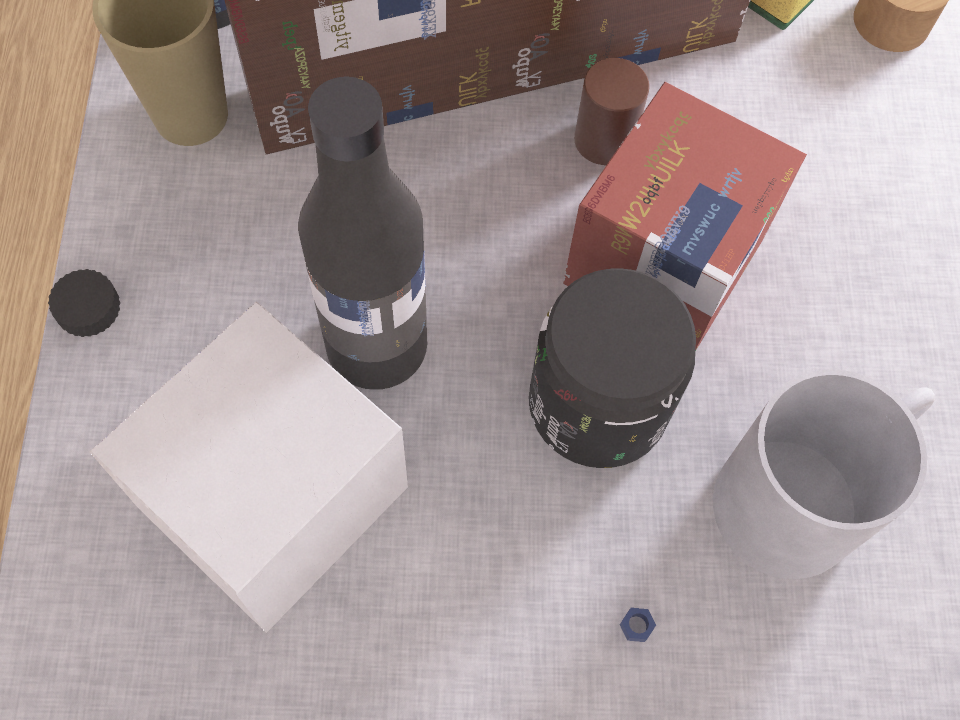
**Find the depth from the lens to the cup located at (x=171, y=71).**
The camera is 25.5 inches from the cup located at (x=171, y=71).

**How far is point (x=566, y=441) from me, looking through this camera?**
Approximately 24.5 inches.

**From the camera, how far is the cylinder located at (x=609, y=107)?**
Estimated at 26.7 inches.

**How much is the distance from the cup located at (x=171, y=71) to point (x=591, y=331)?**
Roughly 11.2 inches in a straight line.

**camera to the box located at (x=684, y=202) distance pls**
The camera is 24.1 inches from the box located at (x=684, y=202).

